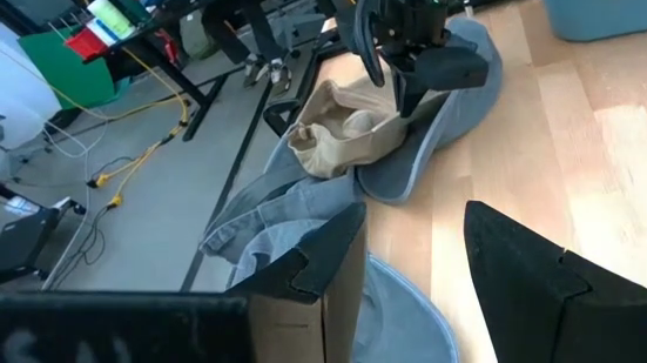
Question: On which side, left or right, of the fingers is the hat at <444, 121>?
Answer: Right.

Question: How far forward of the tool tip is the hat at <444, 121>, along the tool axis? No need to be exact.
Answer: About 33 cm.

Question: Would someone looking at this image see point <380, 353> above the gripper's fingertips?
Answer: No.

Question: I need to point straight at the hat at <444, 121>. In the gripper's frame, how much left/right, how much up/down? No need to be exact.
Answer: 6 cm to the right / 6 cm down.

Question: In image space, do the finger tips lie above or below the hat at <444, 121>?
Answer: Below.

